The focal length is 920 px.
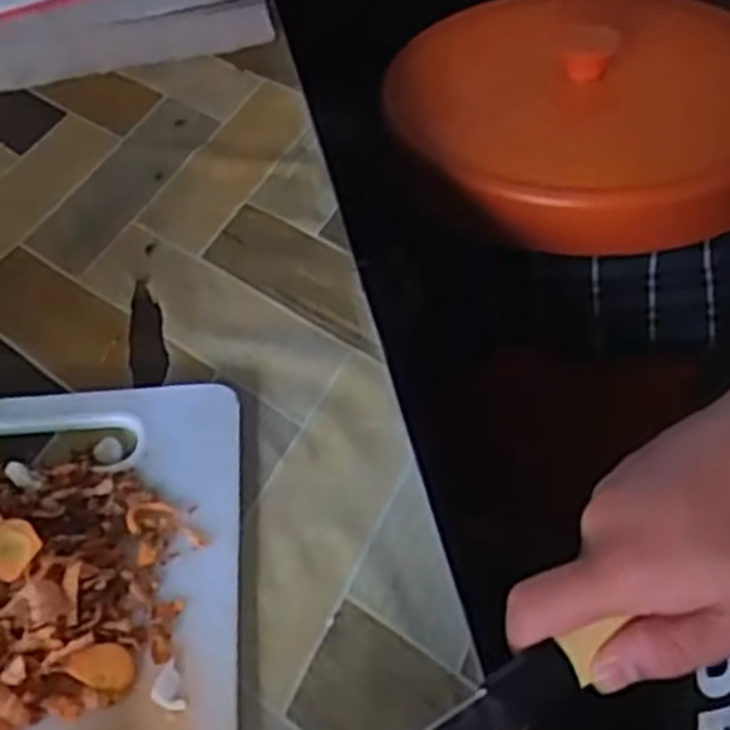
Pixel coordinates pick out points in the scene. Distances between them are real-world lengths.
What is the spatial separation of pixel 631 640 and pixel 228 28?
0.504m

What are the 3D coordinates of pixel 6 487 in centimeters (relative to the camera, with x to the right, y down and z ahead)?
(-15.9, 5.4, 39.9)

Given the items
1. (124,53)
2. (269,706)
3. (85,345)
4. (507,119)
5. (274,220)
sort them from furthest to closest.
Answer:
1. (507,119)
2. (124,53)
3. (274,220)
4. (85,345)
5. (269,706)

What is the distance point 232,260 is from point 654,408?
1.411 ft

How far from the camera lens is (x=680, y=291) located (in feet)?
2.277

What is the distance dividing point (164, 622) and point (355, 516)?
0.307 ft

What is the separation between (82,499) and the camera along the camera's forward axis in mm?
400

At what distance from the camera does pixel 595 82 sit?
2.426ft

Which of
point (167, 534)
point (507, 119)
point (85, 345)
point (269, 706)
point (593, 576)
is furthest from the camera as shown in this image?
point (507, 119)

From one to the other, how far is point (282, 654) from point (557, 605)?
11.8 cm

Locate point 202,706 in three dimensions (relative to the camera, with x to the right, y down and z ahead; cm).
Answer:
(-6.2, 12.9, 35.3)

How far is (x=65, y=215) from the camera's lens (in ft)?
1.762

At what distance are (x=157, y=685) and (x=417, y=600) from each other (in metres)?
0.110

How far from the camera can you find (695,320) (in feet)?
2.300

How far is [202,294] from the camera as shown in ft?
1.636

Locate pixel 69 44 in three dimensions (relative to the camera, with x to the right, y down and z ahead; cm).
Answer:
(-21.1, -22.9, 62.8)

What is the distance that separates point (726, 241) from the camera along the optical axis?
68.7 cm

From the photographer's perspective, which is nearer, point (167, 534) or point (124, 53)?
point (167, 534)

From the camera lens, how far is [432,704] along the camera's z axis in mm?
360

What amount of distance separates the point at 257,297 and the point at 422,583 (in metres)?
0.183

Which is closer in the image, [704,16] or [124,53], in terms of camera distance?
[124,53]

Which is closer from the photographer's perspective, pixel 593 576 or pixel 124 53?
pixel 593 576

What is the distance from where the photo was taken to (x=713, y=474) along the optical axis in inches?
12.20
